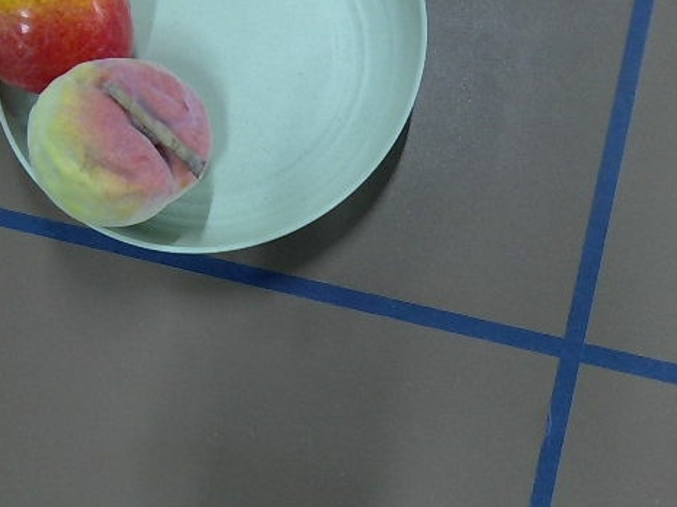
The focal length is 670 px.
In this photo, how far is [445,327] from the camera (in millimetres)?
353

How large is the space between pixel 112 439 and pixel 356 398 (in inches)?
5.19

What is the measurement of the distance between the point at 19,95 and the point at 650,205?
33.9 centimetres

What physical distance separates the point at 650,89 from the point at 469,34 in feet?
0.332

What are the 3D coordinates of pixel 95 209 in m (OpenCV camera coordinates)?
(-0.112, -0.020, 0.307)

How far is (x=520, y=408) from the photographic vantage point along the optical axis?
34.5 cm

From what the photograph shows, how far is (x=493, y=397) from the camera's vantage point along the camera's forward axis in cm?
34.6

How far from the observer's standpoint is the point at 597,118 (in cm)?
36.8

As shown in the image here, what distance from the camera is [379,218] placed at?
1.194 ft

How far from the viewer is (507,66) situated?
1.231 feet

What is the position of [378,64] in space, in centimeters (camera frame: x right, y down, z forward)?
(2.1, -10.1, 36.7)

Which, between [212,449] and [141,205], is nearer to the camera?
[141,205]

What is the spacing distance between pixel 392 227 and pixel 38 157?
178 millimetres

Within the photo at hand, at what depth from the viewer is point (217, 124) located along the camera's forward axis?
0.371 m

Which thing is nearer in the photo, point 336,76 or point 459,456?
point 459,456

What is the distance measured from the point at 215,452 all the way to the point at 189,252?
4.20 inches

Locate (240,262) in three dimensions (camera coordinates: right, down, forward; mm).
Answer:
(-53, 5, 363)

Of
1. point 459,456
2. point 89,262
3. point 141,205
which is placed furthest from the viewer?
point 89,262

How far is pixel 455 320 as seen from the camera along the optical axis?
0.353 m

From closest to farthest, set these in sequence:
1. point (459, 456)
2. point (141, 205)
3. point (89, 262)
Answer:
point (141, 205) < point (459, 456) < point (89, 262)

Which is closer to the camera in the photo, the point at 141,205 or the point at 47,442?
the point at 141,205

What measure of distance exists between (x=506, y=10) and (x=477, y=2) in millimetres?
17

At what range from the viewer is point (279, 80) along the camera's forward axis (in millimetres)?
374
